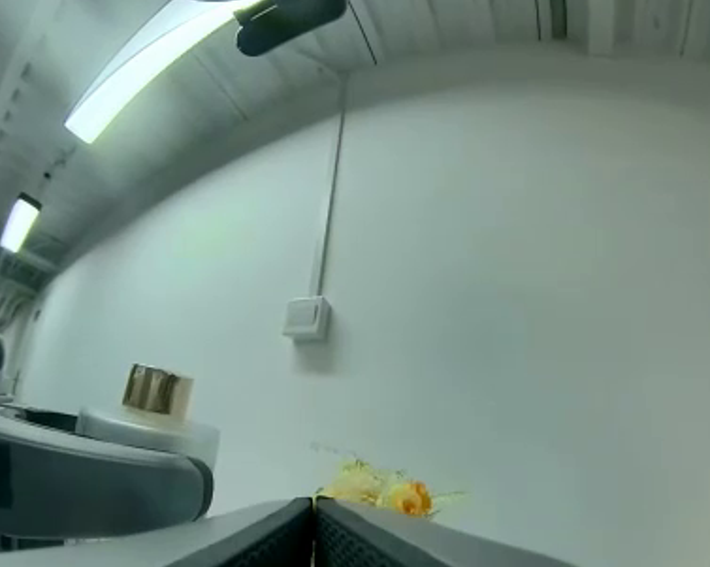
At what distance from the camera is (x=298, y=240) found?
0.716 m

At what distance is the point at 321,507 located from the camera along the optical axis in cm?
8.0

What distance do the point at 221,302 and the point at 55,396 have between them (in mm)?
1372

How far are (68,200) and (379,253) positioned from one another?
93.26 inches

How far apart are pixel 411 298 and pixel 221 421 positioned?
49.0 cm

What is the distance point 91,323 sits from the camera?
105.3 cm

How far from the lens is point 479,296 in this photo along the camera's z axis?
0.491 metres

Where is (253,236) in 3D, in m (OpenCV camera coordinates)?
(-0.287, -0.142, 0.795)

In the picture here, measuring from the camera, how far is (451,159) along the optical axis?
0.674m

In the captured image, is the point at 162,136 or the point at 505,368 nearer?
the point at 505,368

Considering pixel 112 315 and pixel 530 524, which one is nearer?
pixel 530 524

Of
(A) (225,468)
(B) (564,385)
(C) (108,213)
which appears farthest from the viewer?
(C) (108,213)

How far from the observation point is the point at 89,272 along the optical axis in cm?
133.9

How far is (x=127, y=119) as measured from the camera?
1.177 metres

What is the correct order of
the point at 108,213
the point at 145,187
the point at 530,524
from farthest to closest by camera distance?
the point at 108,213
the point at 145,187
the point at 530,524

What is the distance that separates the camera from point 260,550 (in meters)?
0.052

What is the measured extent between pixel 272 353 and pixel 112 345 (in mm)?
842

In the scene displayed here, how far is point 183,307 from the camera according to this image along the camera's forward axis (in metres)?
0.774

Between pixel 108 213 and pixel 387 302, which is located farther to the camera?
pixel 108 213

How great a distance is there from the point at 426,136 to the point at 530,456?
0.750 metres

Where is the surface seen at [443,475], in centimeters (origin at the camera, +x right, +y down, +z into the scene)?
(14.3, 28.0, 36.1)

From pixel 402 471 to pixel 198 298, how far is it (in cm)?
70.9

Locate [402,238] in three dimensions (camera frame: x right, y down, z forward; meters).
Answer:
(0.098, -0.095, 0.608)
